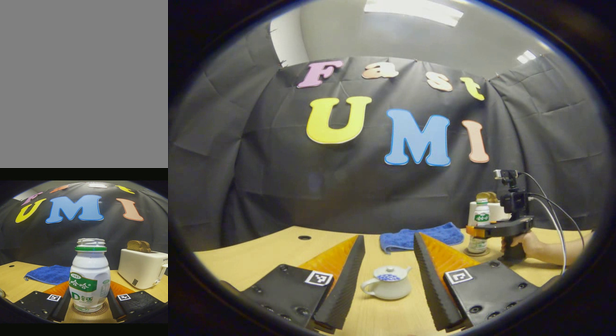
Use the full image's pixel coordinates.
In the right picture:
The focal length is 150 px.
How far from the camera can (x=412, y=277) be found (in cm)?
27.7

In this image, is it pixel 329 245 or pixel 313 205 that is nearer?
pixel 329 245

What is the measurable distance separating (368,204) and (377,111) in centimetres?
54.4

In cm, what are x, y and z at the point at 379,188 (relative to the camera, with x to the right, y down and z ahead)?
(-5.8, 10.5, 69.4)

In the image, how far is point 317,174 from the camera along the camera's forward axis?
0.661 metres

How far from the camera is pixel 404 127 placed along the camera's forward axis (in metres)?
0.750

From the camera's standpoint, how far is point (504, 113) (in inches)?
33.32

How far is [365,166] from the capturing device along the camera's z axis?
0.697 m

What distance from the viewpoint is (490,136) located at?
2.721 feet

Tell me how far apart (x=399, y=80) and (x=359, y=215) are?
3.136 feet

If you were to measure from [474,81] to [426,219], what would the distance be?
4.224ft

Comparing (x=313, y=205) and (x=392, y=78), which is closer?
(x=313, y=205)

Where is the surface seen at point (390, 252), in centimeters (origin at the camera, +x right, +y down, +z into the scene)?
(-0.1, 33.5, 44.4)

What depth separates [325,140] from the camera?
27.03 inches

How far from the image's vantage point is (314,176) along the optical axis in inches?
25.91

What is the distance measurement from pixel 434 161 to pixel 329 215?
1.983 feet

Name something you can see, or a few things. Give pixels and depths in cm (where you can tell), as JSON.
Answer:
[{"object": "wooden table", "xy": [264, 250]}, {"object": "lidded teapot", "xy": [387, 281], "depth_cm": 18.8}]

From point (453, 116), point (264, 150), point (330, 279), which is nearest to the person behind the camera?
point (330, 279)
